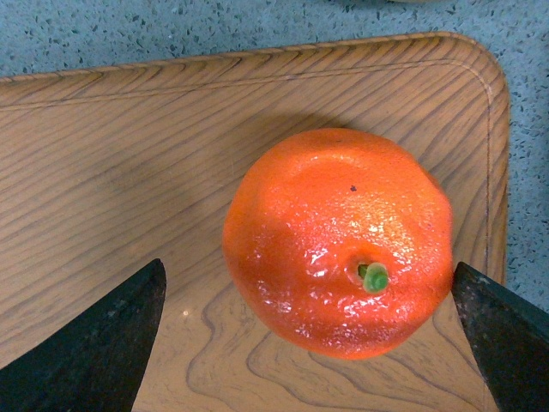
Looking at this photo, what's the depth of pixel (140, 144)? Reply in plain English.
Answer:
Along the camera's viewing axis, pixel (140, 144) is 13.9 cm out.
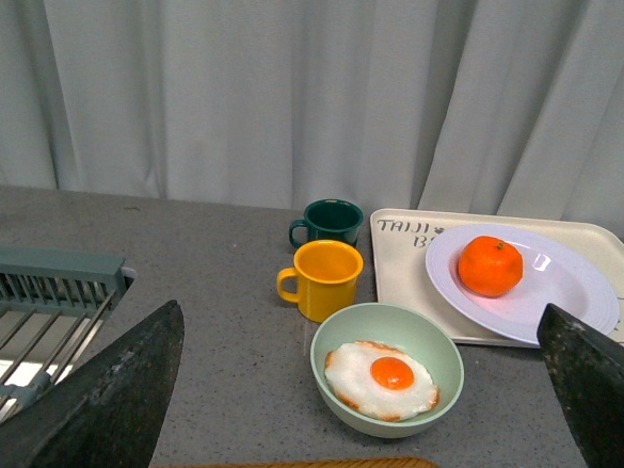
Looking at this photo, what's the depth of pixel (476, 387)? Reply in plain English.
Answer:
Along the camera's viewing axis, pixel (476, 387) is 41.7 cm out.
